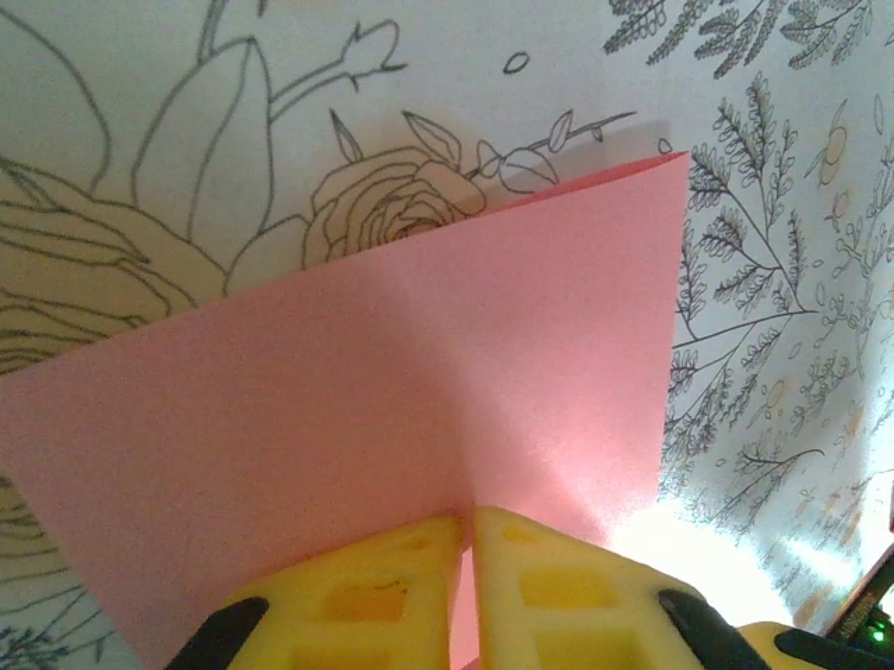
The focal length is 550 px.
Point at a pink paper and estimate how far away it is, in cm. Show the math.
Location: (479, 362)
Edge pixels: (55, 537), (671, 332)
Size in the image = √((671 - 55)² + (537 - 332)²) = 649 px
Actual size ≈ 10.0 cm
Distance from the camera = focal length × actual size / size in the image = 550 × 10.0 / 649 = 8.5 cm
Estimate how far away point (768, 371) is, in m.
0.151
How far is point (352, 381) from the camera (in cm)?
6.9
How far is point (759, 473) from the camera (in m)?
0.174
